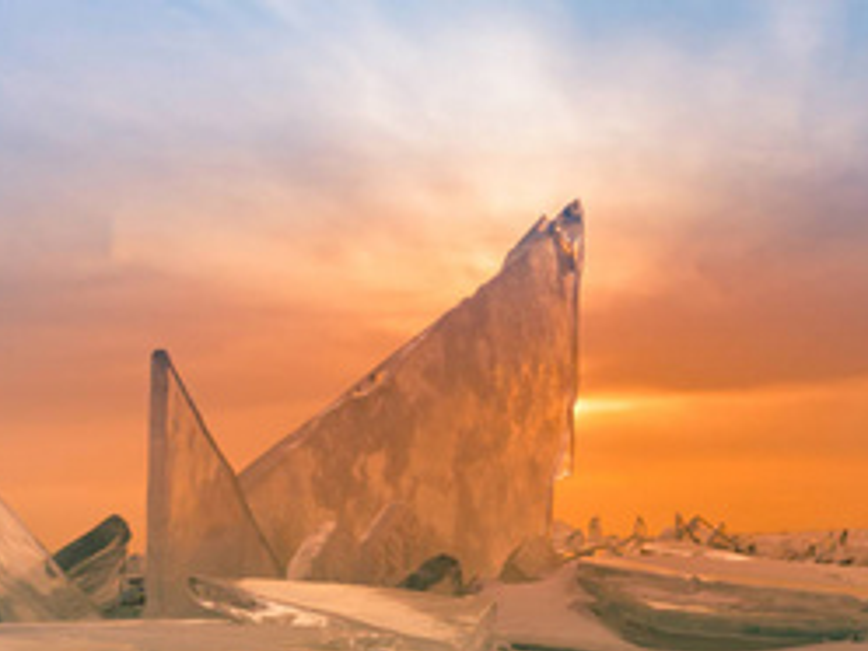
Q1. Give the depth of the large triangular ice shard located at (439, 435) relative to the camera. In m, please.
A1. 4.599 m

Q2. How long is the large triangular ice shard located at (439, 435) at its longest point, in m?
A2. 1.200 m

